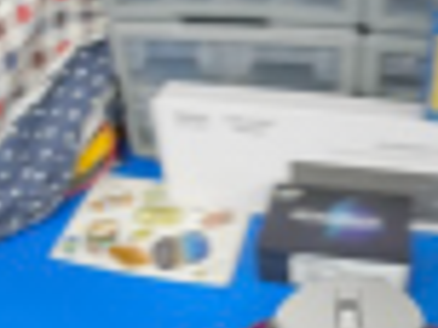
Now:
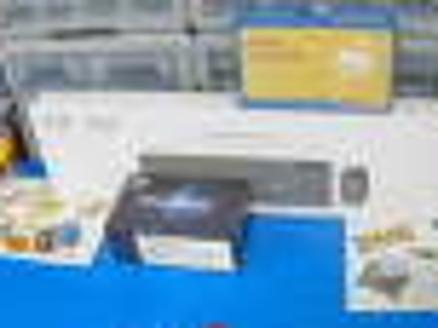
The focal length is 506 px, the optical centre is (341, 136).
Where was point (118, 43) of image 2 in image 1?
[269, 35]
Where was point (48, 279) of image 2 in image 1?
[169, 297]
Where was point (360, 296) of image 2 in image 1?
out of view
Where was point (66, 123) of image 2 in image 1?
[202, 122]
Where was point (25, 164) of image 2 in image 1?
[126, 161]
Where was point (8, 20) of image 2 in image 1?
out of view
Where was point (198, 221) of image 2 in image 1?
[368, 241]
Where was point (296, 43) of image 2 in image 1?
out of view
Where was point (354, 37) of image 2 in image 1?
out of view
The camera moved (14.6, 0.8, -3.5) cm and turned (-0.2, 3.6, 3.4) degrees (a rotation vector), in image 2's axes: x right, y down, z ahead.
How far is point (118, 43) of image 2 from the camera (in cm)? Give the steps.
In image 1: (269, 35)
Lens distortion: too large to triangulate
Estimated depth ≈ 53.5 cm
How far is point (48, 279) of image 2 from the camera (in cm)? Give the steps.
In image 1: (169, 297)
Lens distortion: too large to triangulate
Estimated depth ≈ 47.3 cm
